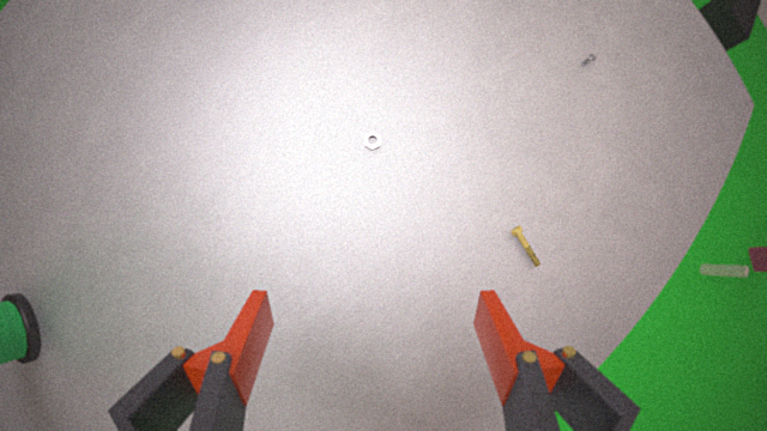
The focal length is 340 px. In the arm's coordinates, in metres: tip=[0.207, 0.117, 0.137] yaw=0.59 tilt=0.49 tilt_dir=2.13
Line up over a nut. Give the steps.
Nut: pixel (372, 135)
Going straight down, the gripper lands at: (370, 275)
Error right in the image: about 0.000 m
Error up in the image: about 0.112 m
Image right, in the arm's axes = (cos(yaw), sin(yaw)) = (cos(0.59), sin(0.59)) = (0.831, 0.556)
Image up, in the arm's axes = (-sin(yaw), cos(yaw)) = (-0.556, 0.831)
Move = error right * image right + error up * image up = 0.000 * (0.831, 0.556) + 0.112 * (-0.556, 0.831) = (-0.062, 0.093) m
Goal = tip + move = (0.207, 0.117) + (-0.062, 0.093) = (0.145, 0.210) m
Distance to move = sqrt((-0.062)^2 + 0.093^2) = 0.112 m
Already lined up (within 0.02 m)? 0.112 >= 0.02, so no
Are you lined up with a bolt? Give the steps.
Bolt: pixel (525, 244)
Going straight down, the gripper lands at: (370, 275)
Error right in the image: about 0.127 m
Error up in the image: about 0.024 m
Image right, in the arm's axes = (cos(yaw), sin(yaw)) = (cos(0.59), sin(0.59)) = (0.831, 0.556)
Image up, in the arm's axes = (-sin(yaw), cos(yaw)) = (-0.556, 0.831)
Move = error right * image right + error up * image up = 0.127 * (0.831, 0.556) + 0.024 * (-0.556, 0.831) = (0.092, 0.091) m
Goal = tip + move = (0.207, 0.117) + (0.092, 0.091) = (0.299, 0.208) m
Distance to move = sqrt(0.092^2 + 0.091^2) = 0.129 m
Lined up (within 0.02 m)? 0.129 >= 0.02, so no
